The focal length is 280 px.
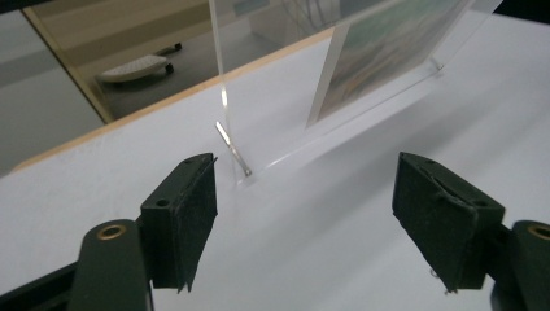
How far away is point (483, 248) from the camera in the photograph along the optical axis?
6.8 cm

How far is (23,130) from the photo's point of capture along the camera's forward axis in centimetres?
115.4

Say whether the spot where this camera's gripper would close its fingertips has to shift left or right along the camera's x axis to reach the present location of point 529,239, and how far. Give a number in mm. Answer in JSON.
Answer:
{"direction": "right", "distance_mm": 45}

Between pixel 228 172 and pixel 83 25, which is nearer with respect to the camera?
pixel 228 172

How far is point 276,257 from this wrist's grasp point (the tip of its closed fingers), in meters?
0.15

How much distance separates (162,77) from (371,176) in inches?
70.92

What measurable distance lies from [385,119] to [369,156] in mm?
66

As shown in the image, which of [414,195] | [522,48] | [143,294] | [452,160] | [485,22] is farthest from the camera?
[485,22]

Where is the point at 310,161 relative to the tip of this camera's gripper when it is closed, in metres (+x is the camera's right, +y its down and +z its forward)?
(0.029, -0.001, 0.195)

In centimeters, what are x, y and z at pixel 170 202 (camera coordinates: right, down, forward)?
(-2.6, 1.2, 7.0)

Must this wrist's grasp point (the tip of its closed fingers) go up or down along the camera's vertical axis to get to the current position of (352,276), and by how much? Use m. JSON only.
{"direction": "down", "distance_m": 0.086}

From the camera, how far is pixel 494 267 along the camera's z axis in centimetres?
6.6

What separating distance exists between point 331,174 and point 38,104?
1348mm

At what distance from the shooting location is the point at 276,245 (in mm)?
244

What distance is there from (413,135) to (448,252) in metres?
0.27

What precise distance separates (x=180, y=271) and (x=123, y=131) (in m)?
0.38

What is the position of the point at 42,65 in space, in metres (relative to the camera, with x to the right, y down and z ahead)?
(-0.904, -0.350, 1.082)

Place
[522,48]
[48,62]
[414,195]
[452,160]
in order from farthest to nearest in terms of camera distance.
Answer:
[48,62], [522,48], [452,160], [414,195]

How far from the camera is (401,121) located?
1.094ft

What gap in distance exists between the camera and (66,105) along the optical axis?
3.947 feet

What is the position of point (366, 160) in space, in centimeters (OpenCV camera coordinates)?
(9.6, 0.5, 29.8)

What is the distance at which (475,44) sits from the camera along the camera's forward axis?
0.43 meters

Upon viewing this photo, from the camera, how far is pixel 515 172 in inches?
10.33

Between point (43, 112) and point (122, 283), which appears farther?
point (43, 112)

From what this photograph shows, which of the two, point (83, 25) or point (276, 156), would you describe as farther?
point (83, 25)

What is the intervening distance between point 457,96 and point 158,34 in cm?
131.7

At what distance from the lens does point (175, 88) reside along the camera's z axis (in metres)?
1.68
